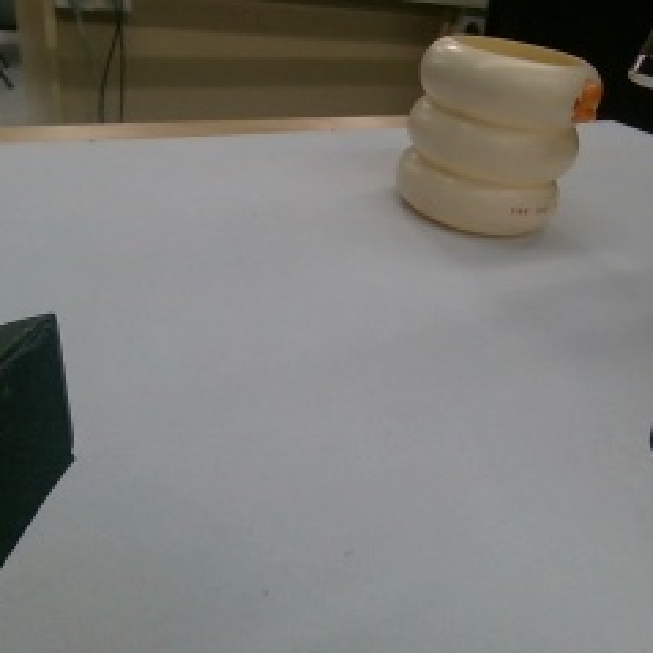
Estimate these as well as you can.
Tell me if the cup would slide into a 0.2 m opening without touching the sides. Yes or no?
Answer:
Yes
